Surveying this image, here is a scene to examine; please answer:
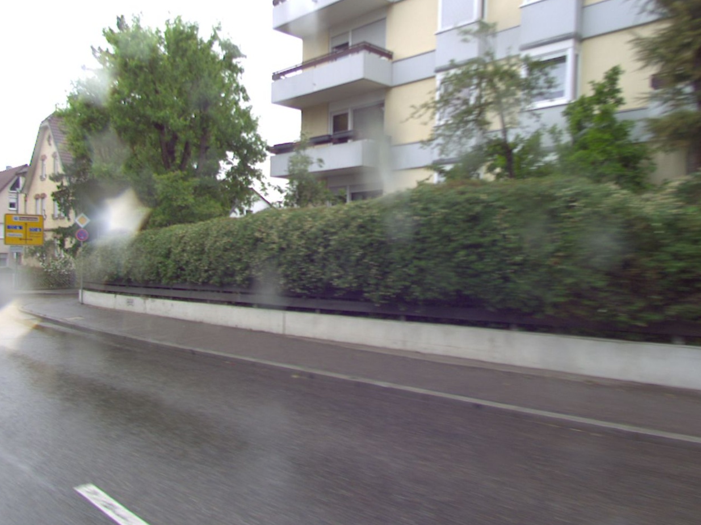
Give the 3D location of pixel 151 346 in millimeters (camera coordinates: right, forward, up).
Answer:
(-4010, 11223, -1653)

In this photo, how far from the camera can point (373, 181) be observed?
19686mm

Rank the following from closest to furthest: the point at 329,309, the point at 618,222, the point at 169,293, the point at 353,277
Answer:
1. the point at 618,222
2. the point at 353,277
3. the point at 329,309
4. the point at 169,293

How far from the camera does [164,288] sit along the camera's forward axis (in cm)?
1490

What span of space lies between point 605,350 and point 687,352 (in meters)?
0.87

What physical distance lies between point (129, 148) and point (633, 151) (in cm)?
1681

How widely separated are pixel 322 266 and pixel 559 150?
24.6ft

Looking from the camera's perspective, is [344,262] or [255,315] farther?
[255,315]

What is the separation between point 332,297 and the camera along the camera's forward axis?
1042 cm

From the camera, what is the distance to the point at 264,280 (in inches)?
446

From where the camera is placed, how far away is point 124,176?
66.2 feet

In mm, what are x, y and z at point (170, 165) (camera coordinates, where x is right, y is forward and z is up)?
(-7222, 22397, 3772)

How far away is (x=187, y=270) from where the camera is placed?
45.5 ft

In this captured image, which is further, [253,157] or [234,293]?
[253,157]

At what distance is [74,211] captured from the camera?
116 feet

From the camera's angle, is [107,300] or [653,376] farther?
[107,300]

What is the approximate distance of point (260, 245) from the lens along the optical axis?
11.6 meters

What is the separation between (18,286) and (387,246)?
1482 inches

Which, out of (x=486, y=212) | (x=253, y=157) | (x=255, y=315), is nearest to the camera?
(x=486, y=212)

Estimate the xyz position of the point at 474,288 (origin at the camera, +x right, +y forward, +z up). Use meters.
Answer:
(1.70, 7.92, -0.35)

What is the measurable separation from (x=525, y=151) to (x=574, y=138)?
1.67 meters

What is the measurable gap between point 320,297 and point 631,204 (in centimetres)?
552

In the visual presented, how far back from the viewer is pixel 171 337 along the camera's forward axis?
41.0 ft
